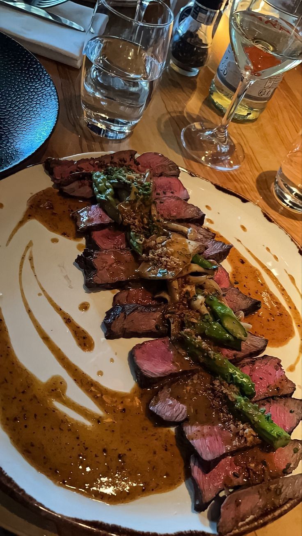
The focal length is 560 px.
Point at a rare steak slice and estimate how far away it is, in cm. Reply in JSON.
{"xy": [202, 416], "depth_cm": 37.9}
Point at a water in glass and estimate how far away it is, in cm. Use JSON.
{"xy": [116, 84], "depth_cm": 49.7}
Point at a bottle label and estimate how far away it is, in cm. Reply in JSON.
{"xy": [234, 78], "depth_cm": 57.2}
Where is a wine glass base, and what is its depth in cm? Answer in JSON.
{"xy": [212, 147], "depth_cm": 57.1}
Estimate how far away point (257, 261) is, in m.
0.479
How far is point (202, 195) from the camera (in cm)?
49.9
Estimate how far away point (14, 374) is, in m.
0.369
